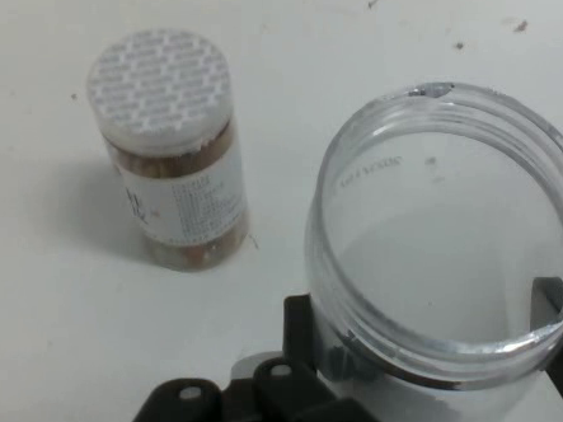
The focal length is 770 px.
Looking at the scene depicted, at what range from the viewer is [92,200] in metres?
0.458

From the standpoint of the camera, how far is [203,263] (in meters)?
0.424

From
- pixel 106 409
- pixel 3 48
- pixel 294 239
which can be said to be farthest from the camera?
pixel 3 48

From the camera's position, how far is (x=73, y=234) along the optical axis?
0.446 meters

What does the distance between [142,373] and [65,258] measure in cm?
8.6

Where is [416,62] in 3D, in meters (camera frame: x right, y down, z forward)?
(0.089, -0.098, 0.511)

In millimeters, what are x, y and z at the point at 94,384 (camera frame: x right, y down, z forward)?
(-96, 89, 396)

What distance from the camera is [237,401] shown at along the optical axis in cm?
14.4

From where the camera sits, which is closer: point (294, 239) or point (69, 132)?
point (294, 239)

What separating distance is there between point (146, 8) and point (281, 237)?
21.2 centimetres

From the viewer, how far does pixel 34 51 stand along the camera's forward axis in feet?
1.731

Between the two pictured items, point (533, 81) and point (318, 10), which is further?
point (318, 10)

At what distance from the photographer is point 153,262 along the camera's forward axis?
1.422ft

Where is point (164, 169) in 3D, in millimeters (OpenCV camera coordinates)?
(-53, -19, 352)

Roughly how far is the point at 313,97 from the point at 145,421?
386 millimetres

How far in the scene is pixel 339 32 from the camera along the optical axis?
20.81 inches

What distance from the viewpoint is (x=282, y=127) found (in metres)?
0.484

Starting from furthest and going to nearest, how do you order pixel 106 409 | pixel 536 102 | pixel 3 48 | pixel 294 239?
pixel 3 48 → pixel 536 102 → pixel 294 239 → pixel 106 409

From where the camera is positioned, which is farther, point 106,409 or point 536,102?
point 536,102

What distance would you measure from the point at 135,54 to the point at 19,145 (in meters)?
0.161

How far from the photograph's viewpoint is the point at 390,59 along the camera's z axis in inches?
20.19

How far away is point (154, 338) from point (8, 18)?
0.272m

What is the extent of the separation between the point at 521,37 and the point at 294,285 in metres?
0.241
